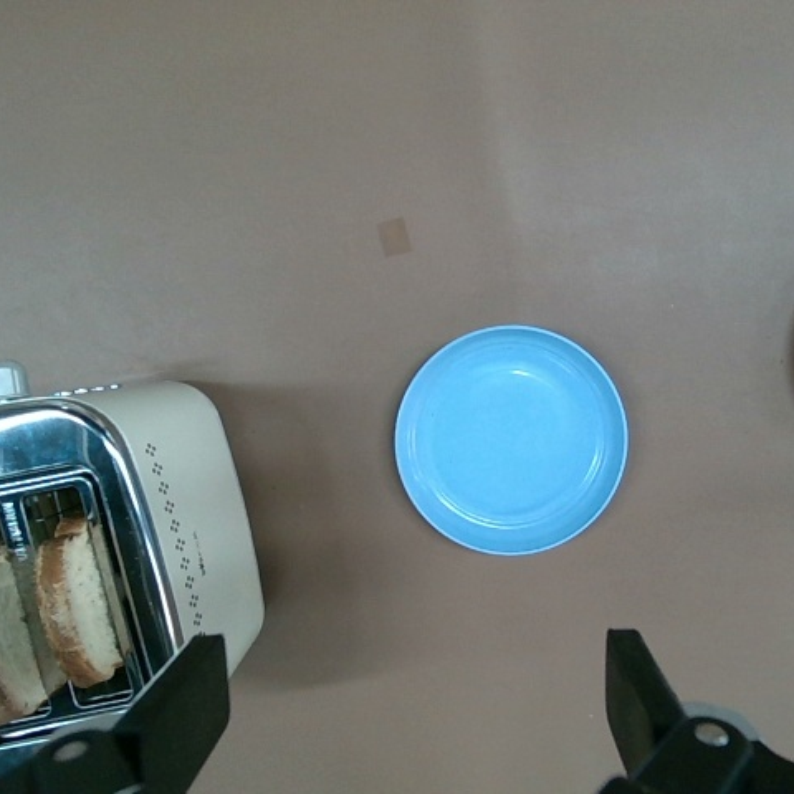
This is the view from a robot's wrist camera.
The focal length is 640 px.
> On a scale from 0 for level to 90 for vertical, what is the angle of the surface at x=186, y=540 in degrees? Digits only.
88
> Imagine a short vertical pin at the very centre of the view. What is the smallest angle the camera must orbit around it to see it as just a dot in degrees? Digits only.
7
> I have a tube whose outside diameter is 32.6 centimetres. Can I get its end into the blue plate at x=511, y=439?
nope
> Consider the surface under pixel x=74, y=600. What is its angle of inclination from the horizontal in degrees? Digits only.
80
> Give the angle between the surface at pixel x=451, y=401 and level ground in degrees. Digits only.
6
